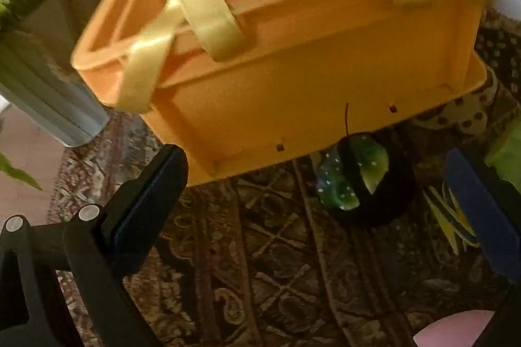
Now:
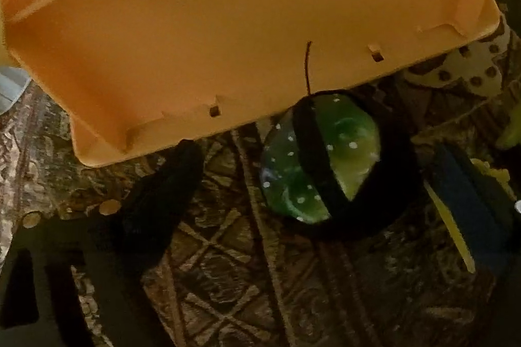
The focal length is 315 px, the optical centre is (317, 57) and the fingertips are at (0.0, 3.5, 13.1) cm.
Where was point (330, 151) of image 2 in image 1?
[360, 166]
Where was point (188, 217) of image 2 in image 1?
[258, 220]
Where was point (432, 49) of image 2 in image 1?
[434, 101]
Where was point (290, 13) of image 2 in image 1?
[335, 85]
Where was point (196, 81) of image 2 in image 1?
[269, 129]
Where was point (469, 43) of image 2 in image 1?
[463, 95]
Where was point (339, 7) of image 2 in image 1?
[366, 79]
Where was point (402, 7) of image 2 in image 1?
[409, 75]
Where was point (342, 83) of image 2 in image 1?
[369, 128]
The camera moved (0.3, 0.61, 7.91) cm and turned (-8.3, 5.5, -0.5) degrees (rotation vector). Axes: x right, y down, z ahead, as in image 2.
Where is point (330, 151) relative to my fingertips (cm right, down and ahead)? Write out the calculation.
Match in image 1: (360, 166)
Lens distortion: too large to triangulate
Depth by eye ≈ 9.9 cm
Right of the camera ≈ 0.4 cm
Down from the camera ≈ 3.1 cm
From the fingertips = (right, down, depth) - fingertips = (0.4, 3.1, 9.9) - (0.0, 3.5, 13.1) = (0.4, -0.4, -3.2) cm
If I closed now, would that point be between the fingertips? maybe
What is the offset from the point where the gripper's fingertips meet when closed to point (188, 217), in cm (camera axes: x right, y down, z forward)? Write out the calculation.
Match in image 1: (258, 220)
Lens distortion: large, but it has little effect on this depth
Without the rotation = (258, 220) rotated by (8.3, -5.5, 0.5) degrees = (229, 168)
Disparity in y = 168 - 217 = -49 px
Pixels from centre = 168 - 57 = 111 px
Depth = (focal length * move down - pixels from centre * move ahead) / disparity = (315 * 0.61 - 111 * 7.91) / (-49) = (192.15 - 878.01) / (-49) = -685.86 / (-49) = 14.0 cm
Right of the camera ≈ -6.8 cm
Down from the camera ≈ 8.4 cm
From the fingertips = (right, down, depth) - fingertips = (-6.8, 8.4, 14.0) - (0.0, 3.5, 13.1) = (-6.8, 4.9, 0.9) cm
If I closed now, would that point be between the fingertips? no
